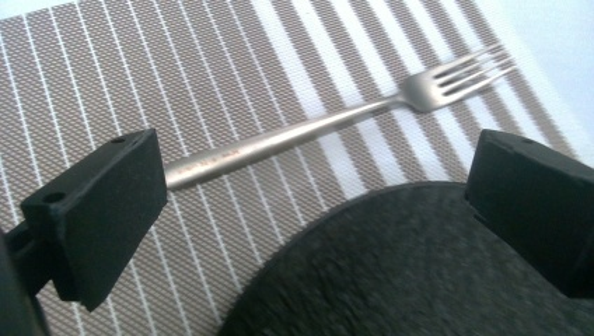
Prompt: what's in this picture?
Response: A metal fork lies on a striped woven mat next to a dark, rounded, rough-surfaced object, with black gripper fingers at the left and right.

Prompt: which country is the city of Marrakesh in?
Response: Marrakesh is in Morocco.

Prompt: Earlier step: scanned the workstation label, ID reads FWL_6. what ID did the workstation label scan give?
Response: The workstation label ID was FWL_6.

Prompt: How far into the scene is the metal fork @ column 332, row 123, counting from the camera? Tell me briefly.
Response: Depth: 160 millimeters.

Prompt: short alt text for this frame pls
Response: Gripper view of a table setting

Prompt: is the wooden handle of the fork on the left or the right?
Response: The fork's handle isn't wooden, it's metal, and it points to the left.

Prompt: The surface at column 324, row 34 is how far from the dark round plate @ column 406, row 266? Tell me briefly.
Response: approx 132 millimeters

